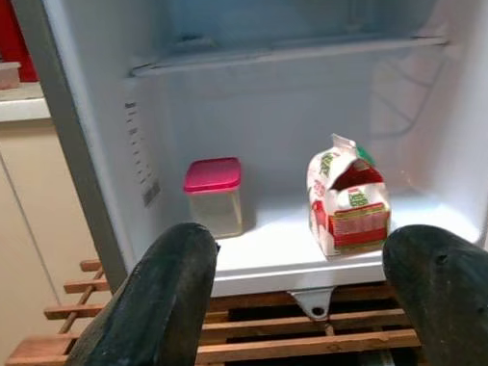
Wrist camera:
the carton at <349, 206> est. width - 77mm.
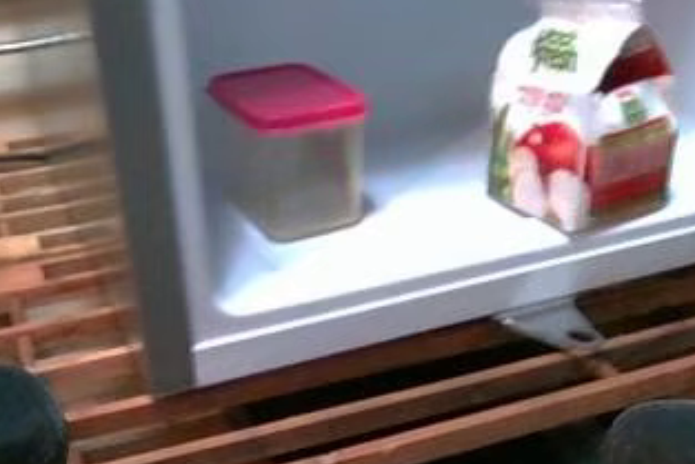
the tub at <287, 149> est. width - 74mm.
